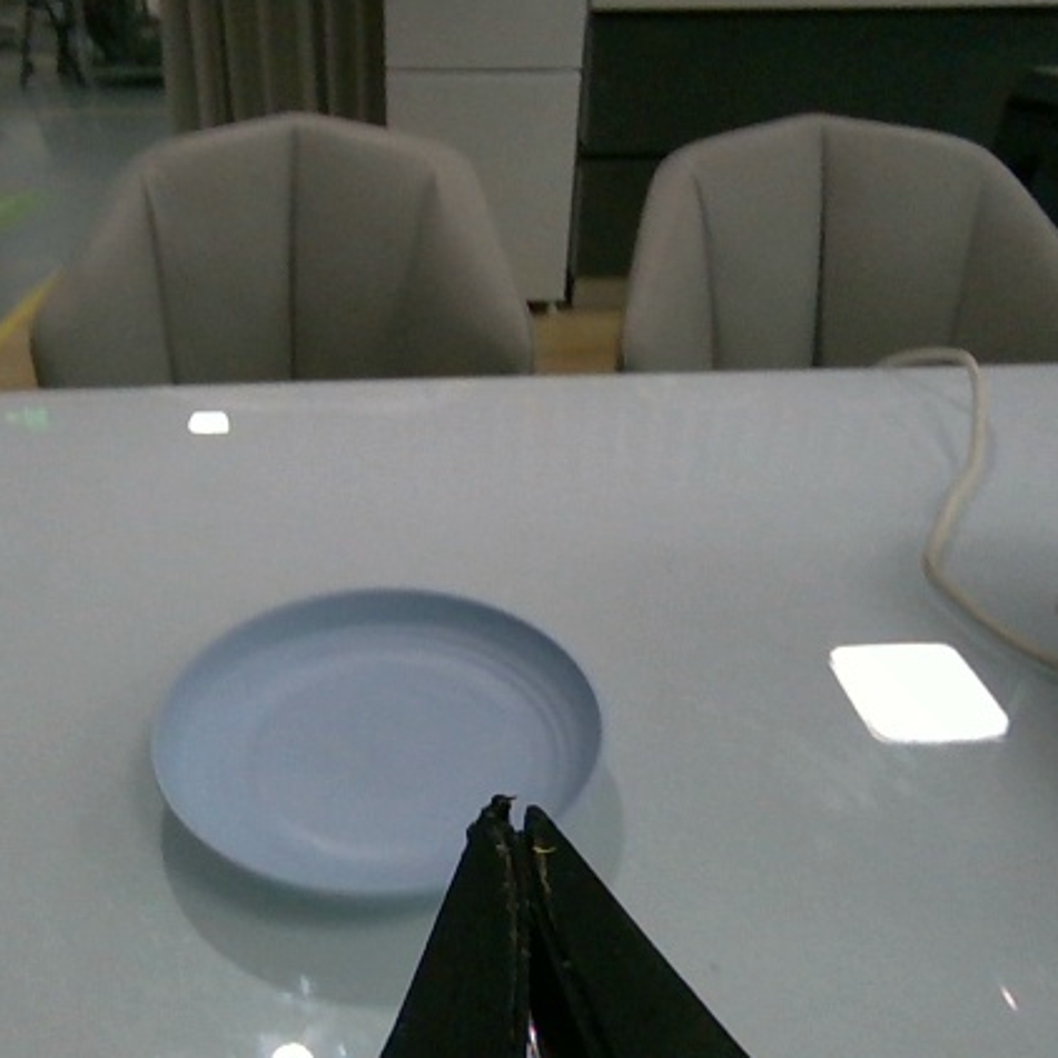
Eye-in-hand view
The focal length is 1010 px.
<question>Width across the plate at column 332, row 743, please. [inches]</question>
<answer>7.6</answer>
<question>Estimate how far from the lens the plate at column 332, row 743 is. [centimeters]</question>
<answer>46.1</answer>
